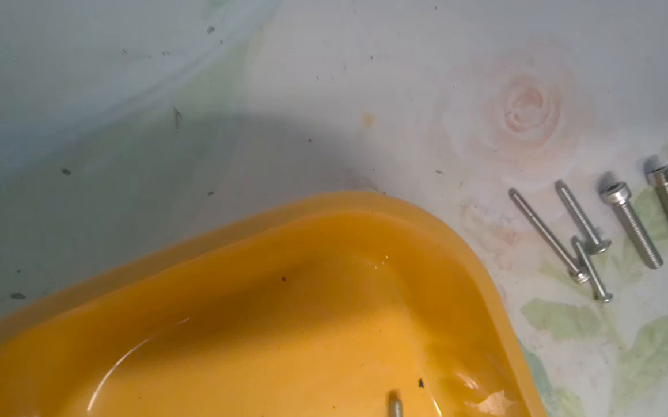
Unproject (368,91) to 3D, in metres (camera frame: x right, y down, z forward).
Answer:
(0.018, -0.053, 0.189)

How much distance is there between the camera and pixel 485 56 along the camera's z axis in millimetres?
199

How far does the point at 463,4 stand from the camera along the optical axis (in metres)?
0.201

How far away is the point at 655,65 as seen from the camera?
0.210 meters

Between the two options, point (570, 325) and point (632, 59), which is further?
point (632, 59)

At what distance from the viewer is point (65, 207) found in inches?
6.70

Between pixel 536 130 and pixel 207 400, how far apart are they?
198 mm

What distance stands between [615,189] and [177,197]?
220mm

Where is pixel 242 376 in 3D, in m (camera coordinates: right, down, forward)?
(-0.037, 0.065, 0.166)

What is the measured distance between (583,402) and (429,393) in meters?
0.084

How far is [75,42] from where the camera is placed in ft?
0.586

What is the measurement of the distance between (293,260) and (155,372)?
0.067 m

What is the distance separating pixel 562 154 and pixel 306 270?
0.147m

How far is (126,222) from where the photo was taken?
17.1cm

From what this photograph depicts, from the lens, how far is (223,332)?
16.8cm

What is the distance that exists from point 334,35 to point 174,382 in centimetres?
15.9

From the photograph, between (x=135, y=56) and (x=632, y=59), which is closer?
(x=135, y=56)

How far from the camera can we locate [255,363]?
0.549 ft

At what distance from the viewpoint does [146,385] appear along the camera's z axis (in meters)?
0.163

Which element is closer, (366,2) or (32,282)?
(32,282)

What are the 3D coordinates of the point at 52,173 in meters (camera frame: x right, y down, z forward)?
(-0.110, -0.013, 0.171)
